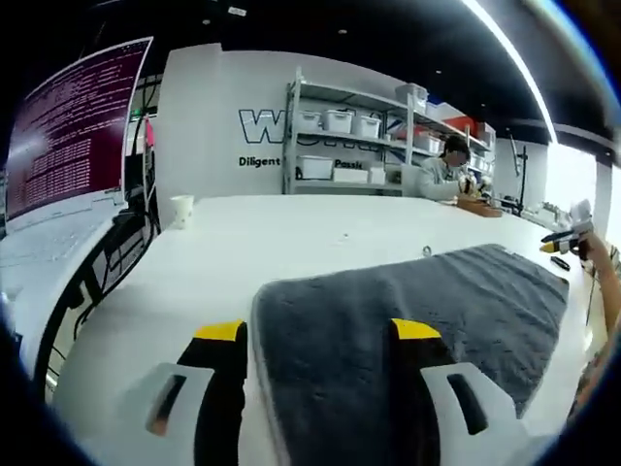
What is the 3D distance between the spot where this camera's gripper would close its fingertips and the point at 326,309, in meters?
0.11

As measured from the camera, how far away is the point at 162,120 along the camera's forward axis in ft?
5.63

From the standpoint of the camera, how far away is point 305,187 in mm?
2620

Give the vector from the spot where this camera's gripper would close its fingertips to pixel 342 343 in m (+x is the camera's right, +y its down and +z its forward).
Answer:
(0.029, 0.057, 0.054)

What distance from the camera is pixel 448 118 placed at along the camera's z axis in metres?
3.26

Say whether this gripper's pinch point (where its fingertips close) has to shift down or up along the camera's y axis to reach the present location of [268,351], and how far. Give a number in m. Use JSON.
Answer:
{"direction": "down", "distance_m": 0.061}

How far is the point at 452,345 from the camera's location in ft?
0.53

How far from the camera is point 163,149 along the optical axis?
1846 millimetres

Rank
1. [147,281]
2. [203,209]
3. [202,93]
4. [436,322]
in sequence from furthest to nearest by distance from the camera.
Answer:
1. [202,93]
2. [203,209]
3. [147,281]
4. [436,322]

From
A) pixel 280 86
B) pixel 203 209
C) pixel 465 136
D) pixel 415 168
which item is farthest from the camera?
pixel 465 136

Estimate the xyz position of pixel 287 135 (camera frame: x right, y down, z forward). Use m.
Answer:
(-0.340, -1.226, 2.385)

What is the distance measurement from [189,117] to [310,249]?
8.388 feet

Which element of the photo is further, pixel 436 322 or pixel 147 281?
pixel 147 281

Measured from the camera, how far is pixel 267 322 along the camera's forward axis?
7.99 inches

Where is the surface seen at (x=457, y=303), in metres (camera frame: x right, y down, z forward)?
(0.202, 0.100, 0.228)

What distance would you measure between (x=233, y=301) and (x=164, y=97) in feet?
9.29

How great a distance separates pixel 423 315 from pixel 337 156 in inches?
109.94

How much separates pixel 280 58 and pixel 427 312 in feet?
10.21

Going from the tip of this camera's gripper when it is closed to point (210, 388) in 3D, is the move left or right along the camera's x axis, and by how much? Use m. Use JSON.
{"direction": "left", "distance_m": 0.037}

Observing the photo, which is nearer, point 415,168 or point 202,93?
point 415,168

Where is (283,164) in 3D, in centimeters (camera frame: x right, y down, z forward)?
(-39.9, -88.0, 254.8)

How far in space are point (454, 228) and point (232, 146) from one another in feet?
8.14

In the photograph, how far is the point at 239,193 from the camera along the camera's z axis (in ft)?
8.14

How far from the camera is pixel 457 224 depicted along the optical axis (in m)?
0.68

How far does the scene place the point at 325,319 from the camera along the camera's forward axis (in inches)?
8.37

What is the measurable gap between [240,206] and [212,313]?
0.60 m

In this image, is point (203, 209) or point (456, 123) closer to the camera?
point (203, 209)
